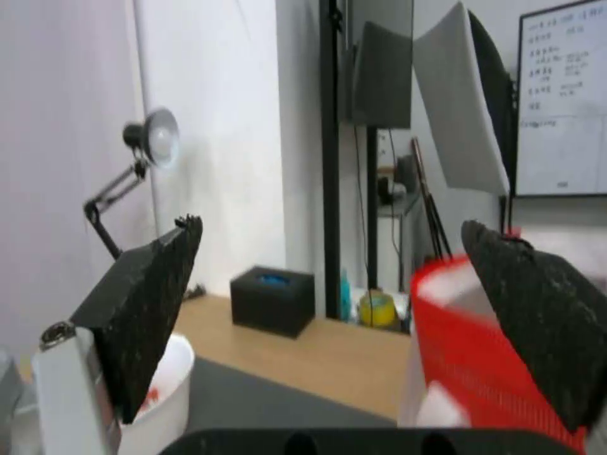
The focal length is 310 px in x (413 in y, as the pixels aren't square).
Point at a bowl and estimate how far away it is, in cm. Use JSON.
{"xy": [161, 421], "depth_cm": 45.7}
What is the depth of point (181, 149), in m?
1.018
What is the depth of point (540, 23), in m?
2.076
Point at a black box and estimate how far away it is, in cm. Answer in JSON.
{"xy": [272, 301], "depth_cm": 78.0}
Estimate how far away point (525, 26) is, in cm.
211.6
